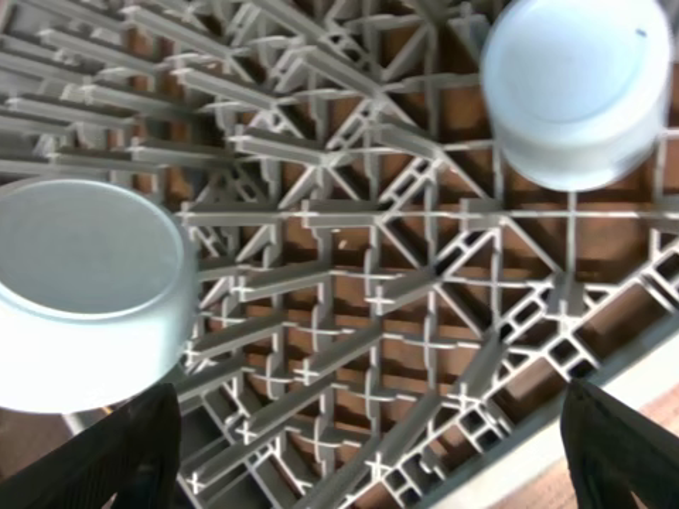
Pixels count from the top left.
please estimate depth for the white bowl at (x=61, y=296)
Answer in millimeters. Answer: The white bowl at (x=61, y=296) sits about 194 mm away.
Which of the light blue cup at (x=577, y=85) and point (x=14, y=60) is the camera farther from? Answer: Point (x=14, y=60) is further.
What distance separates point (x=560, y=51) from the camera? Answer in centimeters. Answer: Roughly 14.2 cm.
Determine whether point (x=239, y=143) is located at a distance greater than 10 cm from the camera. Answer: Yes
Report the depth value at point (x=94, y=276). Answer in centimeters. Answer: 20.8 cm from the camera.
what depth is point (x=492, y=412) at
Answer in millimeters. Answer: Approximately 252 mm.
